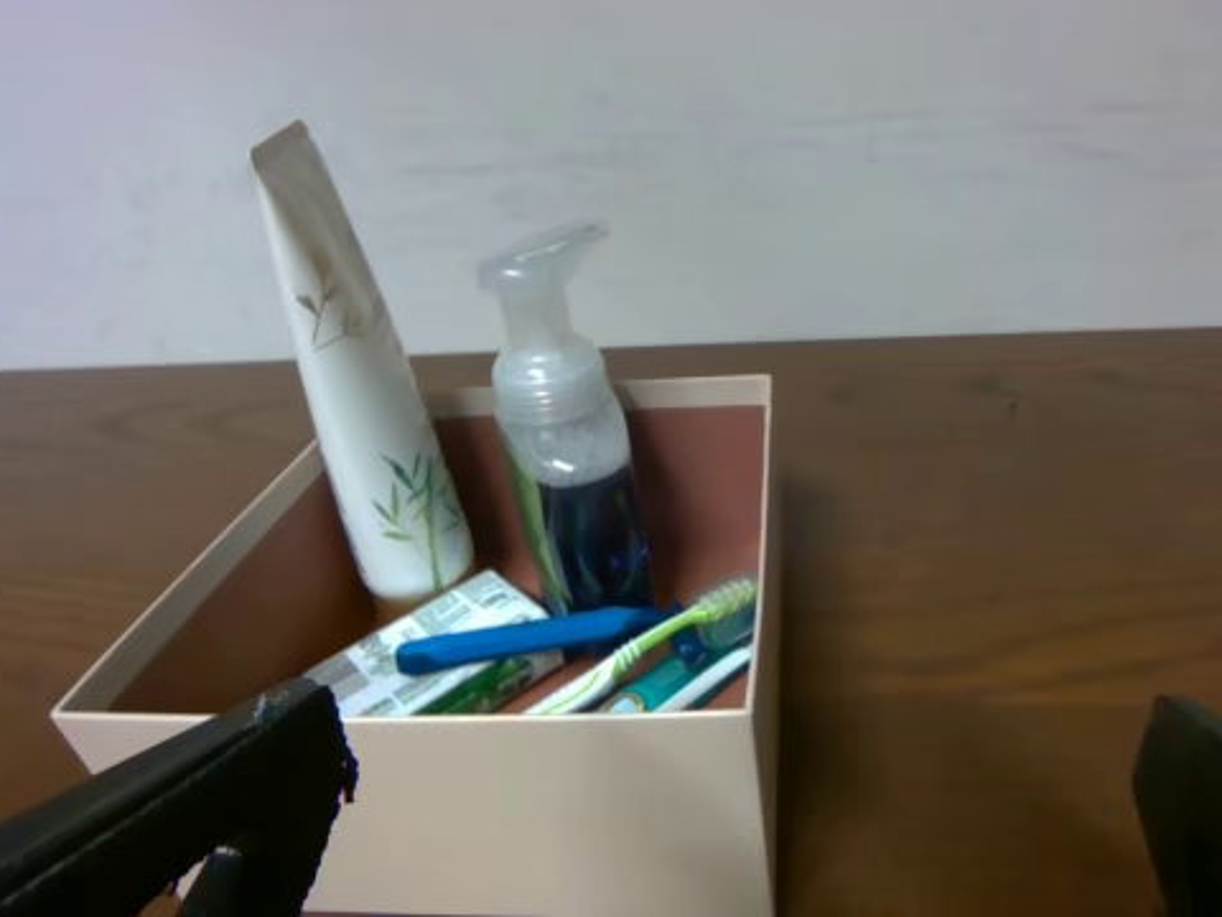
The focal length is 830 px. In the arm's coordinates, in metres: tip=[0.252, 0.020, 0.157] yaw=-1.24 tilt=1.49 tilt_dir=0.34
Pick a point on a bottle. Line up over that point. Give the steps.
Bottle: at (558, 408)
Spot straight below the gripper: below the picture
Error right in the picture ≈ -0.066 m
Error up in the picture ≈ 0.196 m
Picture right, in the arm's axes = (cos(yaw), sin(yaw)) = (cos(-1.24), sin(-1.24)) = (0.325, -0.946)
Picture up, in the arm's axes = (-sin(yaw), cos(yaw)) = (0.946, 0.325)
Move = error right * picture right + error up * picture up = -0.066 * (0.325, -0.946) + 0.196 * (0.946, 0.325) = (0.164, 0.126) m
Goal = tip + move = (0.252, 0.020) + (0.164, 0.126) = (0.416, 0.146) m
Distance to move = sqrt(0.164^2 + 0.126^2) = 0.207 m
Lined up before moving (within 0.02 m)? 0.207 >= 0.02, so no
